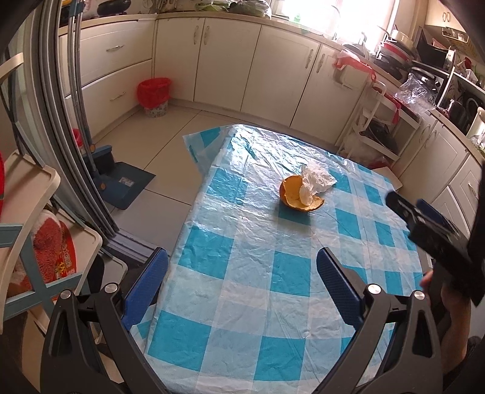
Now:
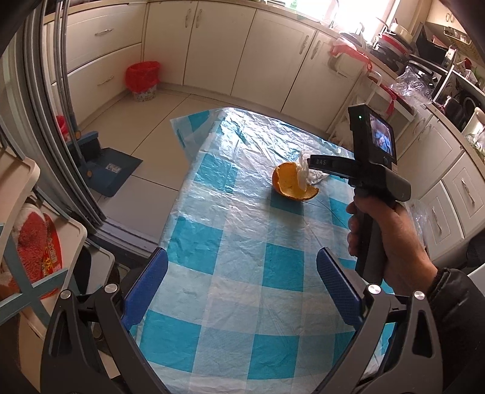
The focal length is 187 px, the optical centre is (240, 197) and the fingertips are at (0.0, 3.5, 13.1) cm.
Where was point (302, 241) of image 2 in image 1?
[309, 249]
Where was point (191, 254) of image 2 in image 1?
[204, 260]
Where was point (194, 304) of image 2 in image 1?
[205, 306]
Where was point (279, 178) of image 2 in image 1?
[286, 191]
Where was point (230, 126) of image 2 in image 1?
[240, 142]
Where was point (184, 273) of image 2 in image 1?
[197, 277]
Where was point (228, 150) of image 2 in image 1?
[238, 165]
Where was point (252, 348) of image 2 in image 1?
[260, 350]
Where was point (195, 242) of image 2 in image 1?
[207, 249]
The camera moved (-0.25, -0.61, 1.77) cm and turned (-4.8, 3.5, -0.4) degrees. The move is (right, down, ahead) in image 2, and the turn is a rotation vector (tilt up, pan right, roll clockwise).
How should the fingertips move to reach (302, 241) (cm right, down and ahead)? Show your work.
Match in image 1: (309, 249)
Lens distortion: small
Without the rotation = (309, 249) rotated by (4.8, -3.5, 0.4) degrees = (295, 232)
Parallax in y = 232 − 241 = -9 px, too small to triangulate
Depth ≈ 24.1 cm
Right of the camera ≈ 8.5 cm
Down from the camera ≈ 6.0 cm
Offset = (right, down, depth) − fingertips = (8.5, 6.0, 24.1) − (0.0, 3.5, 13.1) = (8.5, 2.5, 11.0) cm
Between the fingers? no
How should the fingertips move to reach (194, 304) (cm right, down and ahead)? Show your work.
Match in image 1: (205, 306)
Lens distortion: large, but it mostly cancels out here
Without the rotation = (205, 306) rotated by (4.8, -3.5, 0.4) degrees = (194, 287)
Parallax in y = 287 − 304 = -17 px
Pixels from centre = 287 − 197 = 90 px
Depth = (focal length × move down − pixels from centre × move ahead) / parallax = (187 × (-0.61) − 90 × 1.77) / (-17) = (-114.07 − 159.3) / (-17) = -273.37 / (-17) = 16.1 cm
Right of the camera ≈ -4.7 cm
Down from the camera ≈ 10.8 cm
Offset = (right, down, depth) − fingertips = (-4.7, 10.8, 16.1) − (0.0, 3.5, 13.1) = (-4.7, 7.3, 3.0) cm
Between the fingers? no
